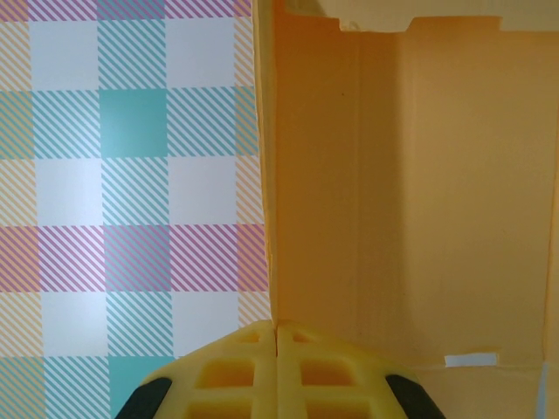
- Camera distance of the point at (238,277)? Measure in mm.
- roughly 445 mm
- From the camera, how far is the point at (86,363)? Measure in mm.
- roughly 458 mm
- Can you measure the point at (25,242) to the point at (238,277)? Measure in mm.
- roughly 289 mm
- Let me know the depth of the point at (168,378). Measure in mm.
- roughly 63 mm
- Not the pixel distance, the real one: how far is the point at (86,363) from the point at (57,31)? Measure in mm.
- roughly 439 mm
